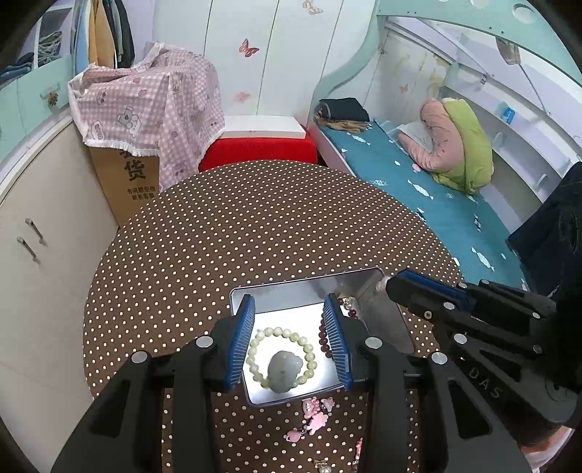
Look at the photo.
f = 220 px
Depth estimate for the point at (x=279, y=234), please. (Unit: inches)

12.2 in.

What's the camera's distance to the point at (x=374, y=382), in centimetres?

6.1 cm.

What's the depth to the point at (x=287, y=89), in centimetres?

130.4 cm.

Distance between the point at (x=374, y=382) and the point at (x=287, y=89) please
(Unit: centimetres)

167.7 cm.

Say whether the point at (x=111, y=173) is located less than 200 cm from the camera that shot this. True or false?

True.

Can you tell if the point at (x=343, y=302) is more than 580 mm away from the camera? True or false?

False.

